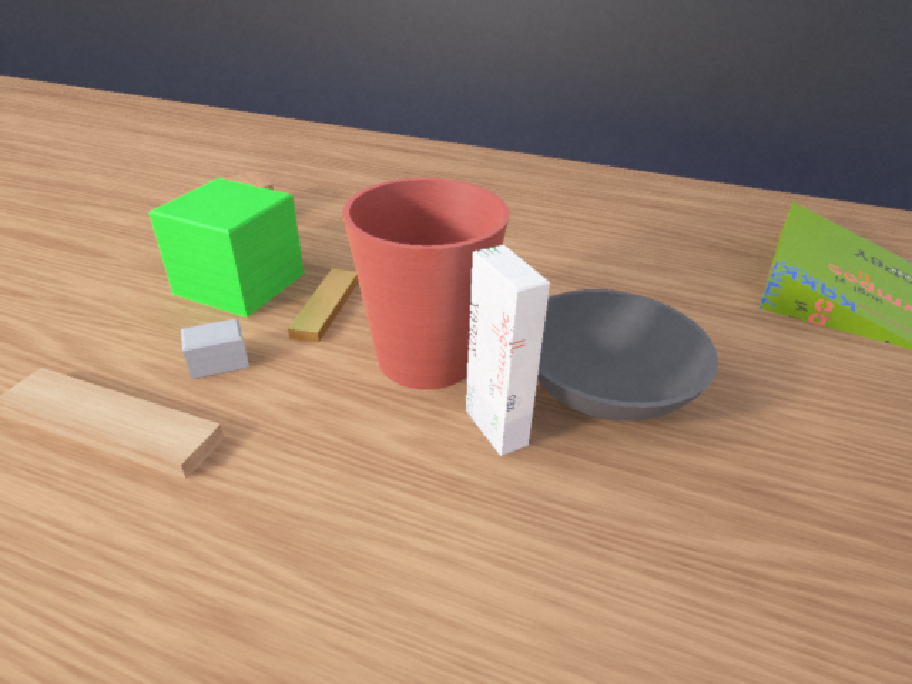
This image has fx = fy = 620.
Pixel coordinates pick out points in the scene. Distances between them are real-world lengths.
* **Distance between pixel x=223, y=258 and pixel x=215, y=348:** 6.0 cm
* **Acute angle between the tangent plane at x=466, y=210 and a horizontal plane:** 82°
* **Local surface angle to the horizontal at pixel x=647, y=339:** 47°
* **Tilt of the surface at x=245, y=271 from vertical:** 0°
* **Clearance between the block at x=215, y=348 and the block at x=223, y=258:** 2.9 cm
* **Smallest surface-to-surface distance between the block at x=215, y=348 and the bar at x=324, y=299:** 2.5 cm
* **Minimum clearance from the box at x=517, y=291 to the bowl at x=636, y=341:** 1.3 cm
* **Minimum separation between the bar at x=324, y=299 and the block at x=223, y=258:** 2.0 cm
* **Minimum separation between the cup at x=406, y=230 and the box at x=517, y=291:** 1.0 cm
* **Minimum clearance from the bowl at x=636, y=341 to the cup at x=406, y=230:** 1.8 cm
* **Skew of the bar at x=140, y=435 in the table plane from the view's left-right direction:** 20°
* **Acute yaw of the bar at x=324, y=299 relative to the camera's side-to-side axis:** 78°
